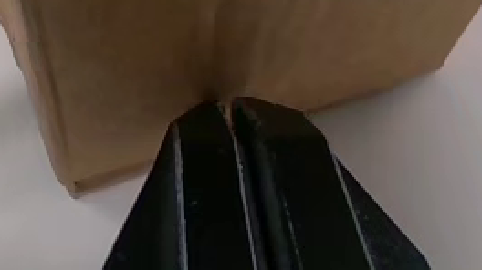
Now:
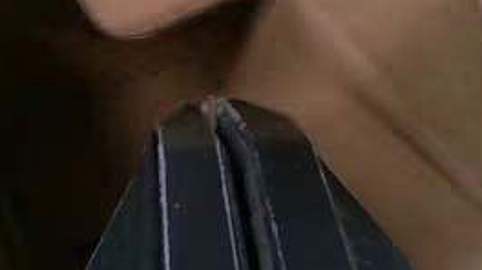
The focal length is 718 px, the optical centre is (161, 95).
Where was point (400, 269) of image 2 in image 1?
on the gripper
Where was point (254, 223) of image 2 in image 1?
on the gripper
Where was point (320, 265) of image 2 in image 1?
on the gripper
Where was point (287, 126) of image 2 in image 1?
on the gripper
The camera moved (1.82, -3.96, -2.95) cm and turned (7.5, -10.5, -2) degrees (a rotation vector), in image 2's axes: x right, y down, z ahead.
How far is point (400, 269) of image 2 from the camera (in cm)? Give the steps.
In image 1: it moves with the camera, so can't triangulate
Depth ≈ 6.5 cm
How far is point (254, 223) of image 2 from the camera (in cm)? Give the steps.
In image 1: it moves with the camera, so can't triangulate
Depth ≈ 6.8 cm
